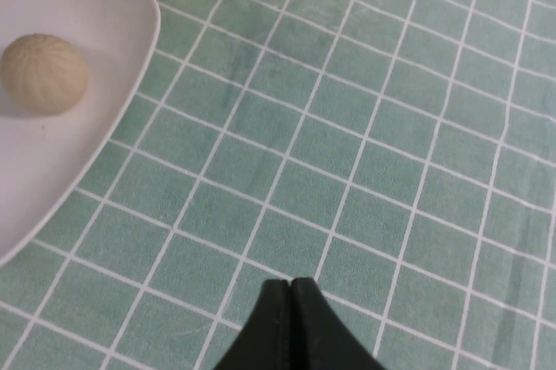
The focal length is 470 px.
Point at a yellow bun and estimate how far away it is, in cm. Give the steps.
Location: (42, 68)
Edges: (12, 98), (75, 48)
Size in pixels = sqrt((75 - 12)**2 + (98 - 48)**2) = 80 px
Physical size ~ 5.1 cm
Depth = focal length * physical size / size in pixels = 470 * 5.1 / 80 = 30.0 cm
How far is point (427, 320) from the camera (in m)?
0.299
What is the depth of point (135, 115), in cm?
33.5
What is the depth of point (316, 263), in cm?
30.7
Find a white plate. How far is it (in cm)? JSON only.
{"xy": [10, 160], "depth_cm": 30.5}
